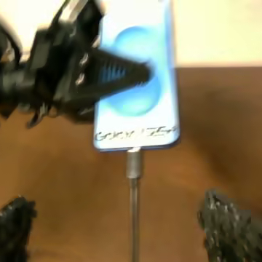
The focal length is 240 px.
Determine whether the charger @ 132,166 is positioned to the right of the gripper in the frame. yes
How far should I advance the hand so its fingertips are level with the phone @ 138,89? 0.141 meters
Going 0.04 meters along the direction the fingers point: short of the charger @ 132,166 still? yes
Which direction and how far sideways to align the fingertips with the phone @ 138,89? right 0.026 meters
